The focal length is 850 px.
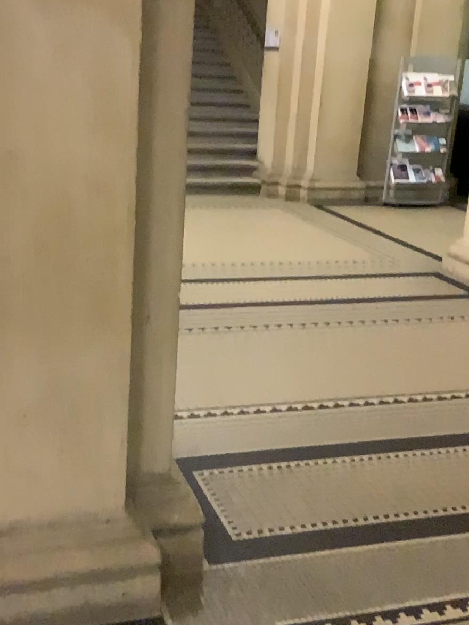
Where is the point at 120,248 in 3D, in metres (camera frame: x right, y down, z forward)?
(-0.30, -0.17, 2.22)

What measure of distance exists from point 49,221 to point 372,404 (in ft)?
7.72

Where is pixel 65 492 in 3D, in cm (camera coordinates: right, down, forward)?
(-47, 50, 237)

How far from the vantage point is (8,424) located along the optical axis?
2.27 m

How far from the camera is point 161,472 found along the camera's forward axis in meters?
2.66

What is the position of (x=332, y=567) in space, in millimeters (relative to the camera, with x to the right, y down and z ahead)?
(313, 819, 2758)

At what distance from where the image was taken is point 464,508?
126 inches

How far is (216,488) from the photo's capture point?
322 cm

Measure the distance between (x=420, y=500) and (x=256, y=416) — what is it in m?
0.90

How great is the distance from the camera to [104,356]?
2270 mm

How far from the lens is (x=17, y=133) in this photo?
204 centimetres

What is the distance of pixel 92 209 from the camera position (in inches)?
84.3

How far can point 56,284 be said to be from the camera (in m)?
2.18

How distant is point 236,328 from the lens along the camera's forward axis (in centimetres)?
499
